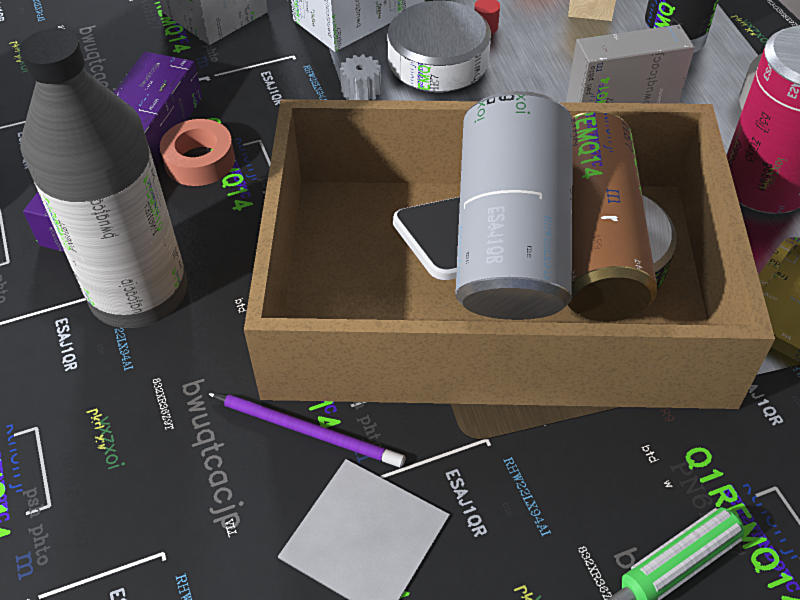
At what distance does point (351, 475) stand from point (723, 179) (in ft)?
0.99

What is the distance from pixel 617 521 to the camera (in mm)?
546

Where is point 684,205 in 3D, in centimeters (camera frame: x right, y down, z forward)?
(20.7, -6.9, 68.8)

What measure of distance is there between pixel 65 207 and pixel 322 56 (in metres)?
0.33

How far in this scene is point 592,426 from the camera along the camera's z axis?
58.5cm

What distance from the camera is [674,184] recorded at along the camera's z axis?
27.71 inches

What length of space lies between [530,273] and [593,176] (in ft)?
0.33

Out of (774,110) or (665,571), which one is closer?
(665,571)

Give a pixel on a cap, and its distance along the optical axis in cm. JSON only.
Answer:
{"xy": [489, 12], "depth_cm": 80.8}

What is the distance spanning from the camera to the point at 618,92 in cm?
69.8

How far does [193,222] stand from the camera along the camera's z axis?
2.276 ft

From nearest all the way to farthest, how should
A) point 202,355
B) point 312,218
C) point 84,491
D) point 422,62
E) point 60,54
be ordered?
point 60,54 < point 84,491 < point 202,355 < point 312,218 < point 422,62

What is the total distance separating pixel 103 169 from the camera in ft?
1.73

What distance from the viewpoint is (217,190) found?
0.71 m

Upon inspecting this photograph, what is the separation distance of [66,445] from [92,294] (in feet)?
0.32

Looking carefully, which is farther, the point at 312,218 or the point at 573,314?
the point at 312,218

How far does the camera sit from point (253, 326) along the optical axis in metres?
0.54

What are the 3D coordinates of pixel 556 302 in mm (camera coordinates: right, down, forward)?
(88, 1, 533)
